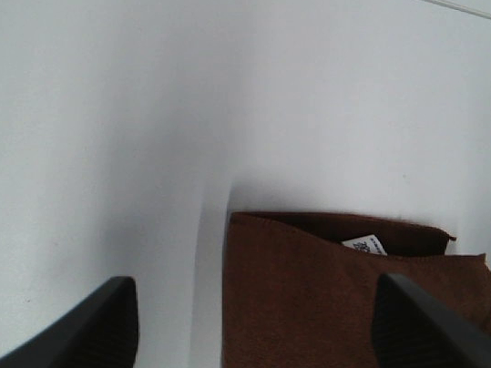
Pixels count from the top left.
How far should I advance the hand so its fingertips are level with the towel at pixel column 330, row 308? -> approx. 0.103 metres
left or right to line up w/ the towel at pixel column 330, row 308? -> right
